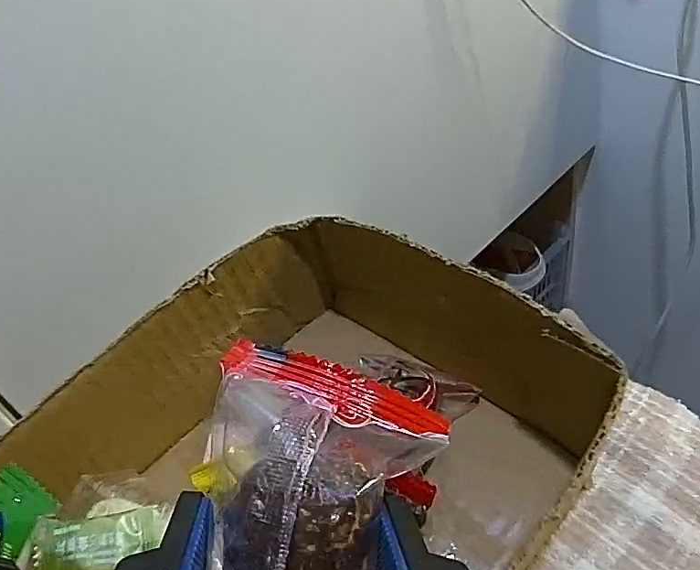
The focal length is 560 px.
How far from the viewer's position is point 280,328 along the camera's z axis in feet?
0.912

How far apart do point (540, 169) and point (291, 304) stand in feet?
1.208

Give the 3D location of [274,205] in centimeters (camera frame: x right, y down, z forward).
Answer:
(-4.3, -4.7, 32.5)

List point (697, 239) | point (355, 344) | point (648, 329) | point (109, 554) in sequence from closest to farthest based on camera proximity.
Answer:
point (109, 554) < point (355, 344) < point (697, 239) < point (648, 329)

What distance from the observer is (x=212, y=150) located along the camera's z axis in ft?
0.916

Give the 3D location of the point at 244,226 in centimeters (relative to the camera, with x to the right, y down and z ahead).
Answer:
(-5.9, -3.4, 31.4)

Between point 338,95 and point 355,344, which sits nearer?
point 355,344

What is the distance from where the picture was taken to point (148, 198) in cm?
26.3

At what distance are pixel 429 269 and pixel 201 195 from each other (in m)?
0.130

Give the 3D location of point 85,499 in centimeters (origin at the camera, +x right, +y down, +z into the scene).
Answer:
(-9.3, 7.4, 17.3)

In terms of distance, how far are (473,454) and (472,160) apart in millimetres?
292

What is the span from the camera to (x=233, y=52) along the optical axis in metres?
0.265

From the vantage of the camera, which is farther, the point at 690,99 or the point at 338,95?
the point at 690,99

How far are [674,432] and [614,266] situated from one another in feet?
1.793

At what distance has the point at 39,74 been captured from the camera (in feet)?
0.655

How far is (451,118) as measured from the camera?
0.411 m

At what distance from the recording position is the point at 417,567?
0.283 feet

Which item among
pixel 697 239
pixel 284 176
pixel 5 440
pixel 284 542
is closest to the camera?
pixel 284 542

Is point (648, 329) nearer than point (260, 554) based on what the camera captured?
No

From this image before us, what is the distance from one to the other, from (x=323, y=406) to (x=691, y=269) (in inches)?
25.58

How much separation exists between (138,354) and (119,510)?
0.078 meters

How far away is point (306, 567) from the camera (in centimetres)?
9.5

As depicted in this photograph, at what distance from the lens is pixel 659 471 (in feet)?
0.653
